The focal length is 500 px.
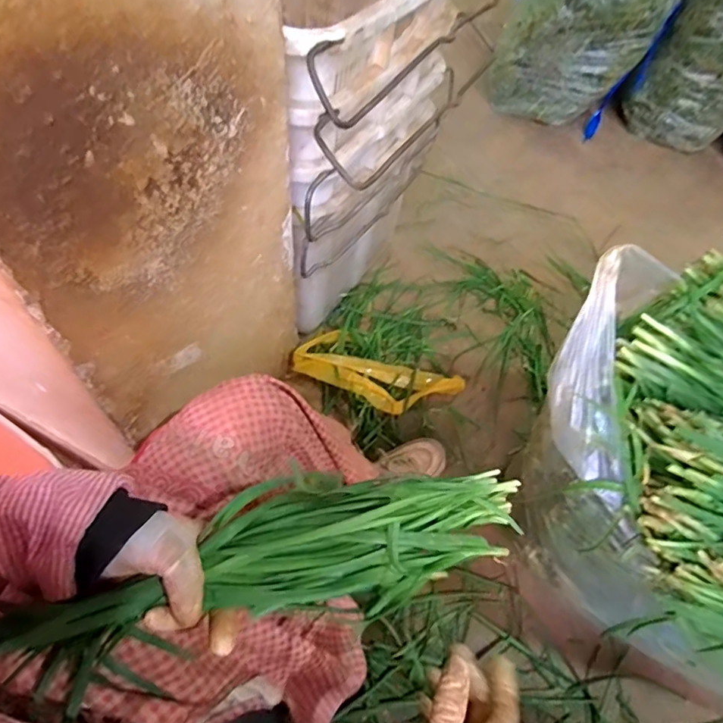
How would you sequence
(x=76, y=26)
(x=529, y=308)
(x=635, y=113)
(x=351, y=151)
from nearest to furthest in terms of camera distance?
(x=76, y=26) < (x=351, y=151) < (x=529, y=308) < (x=635, y=113)

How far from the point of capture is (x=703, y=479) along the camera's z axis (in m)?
0.386

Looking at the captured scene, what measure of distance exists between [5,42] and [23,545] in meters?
0.297

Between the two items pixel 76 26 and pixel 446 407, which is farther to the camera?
pixel 446 407

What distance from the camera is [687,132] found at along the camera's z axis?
1369 mm

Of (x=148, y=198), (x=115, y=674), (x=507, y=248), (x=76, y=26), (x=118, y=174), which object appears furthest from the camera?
(x=507, y=248)

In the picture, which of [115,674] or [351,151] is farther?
[351,151]

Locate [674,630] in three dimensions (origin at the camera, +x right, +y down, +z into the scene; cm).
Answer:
(35.9, 30.9, 55.5)

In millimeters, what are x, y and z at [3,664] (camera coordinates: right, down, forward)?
(-256, 217, 357)

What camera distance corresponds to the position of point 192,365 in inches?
24.86

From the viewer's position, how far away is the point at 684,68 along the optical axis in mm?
1272

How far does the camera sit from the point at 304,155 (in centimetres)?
68.6

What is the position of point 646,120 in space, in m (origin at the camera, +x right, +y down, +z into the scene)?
(0.803, -0.677, 1.397)

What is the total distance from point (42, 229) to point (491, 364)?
2.749ft

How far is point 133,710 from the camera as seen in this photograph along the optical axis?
34.7cm

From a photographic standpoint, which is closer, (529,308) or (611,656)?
(611,656)

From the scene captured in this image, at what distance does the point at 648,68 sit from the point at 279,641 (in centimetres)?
159.8

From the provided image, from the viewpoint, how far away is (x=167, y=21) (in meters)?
0.395

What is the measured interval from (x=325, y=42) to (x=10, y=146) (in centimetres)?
37.3

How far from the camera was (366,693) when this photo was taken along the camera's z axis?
706 millimetres

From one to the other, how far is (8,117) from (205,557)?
307 millimetres

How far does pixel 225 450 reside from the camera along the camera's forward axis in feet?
1.501

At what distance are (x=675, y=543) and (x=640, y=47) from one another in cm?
133.7
